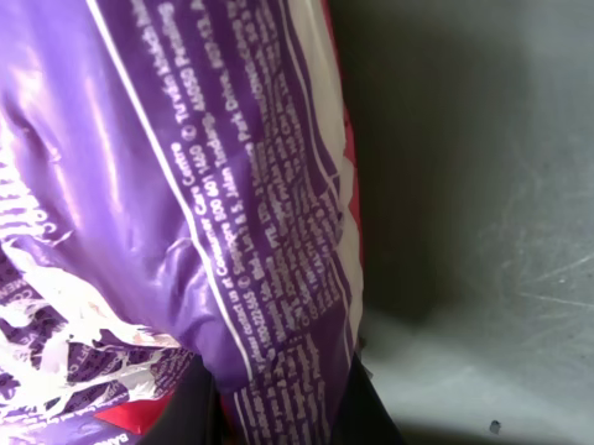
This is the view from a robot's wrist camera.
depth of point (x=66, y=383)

0.078 metres

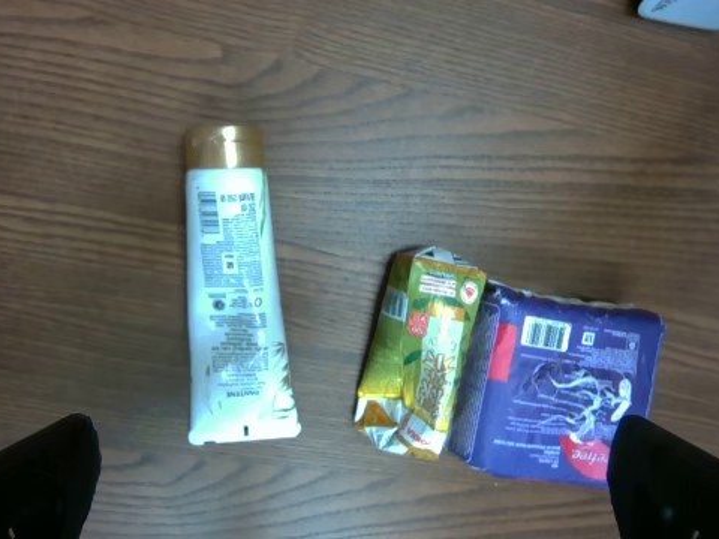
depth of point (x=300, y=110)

0.333 metres

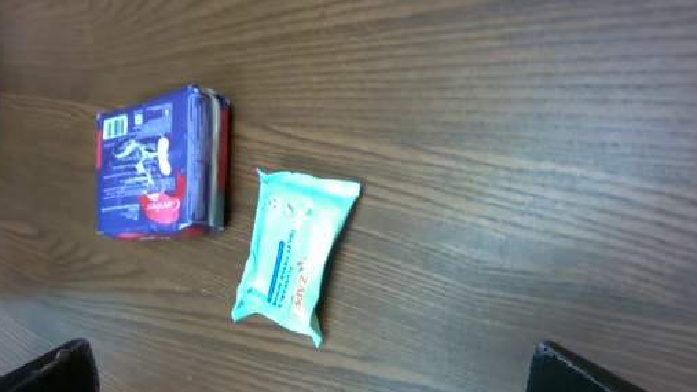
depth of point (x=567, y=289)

0.294 metres

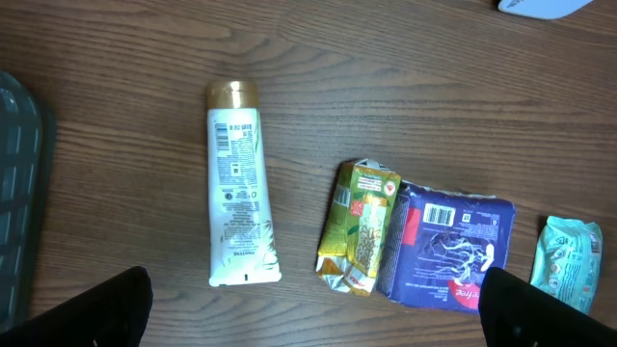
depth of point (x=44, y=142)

0.281 metres

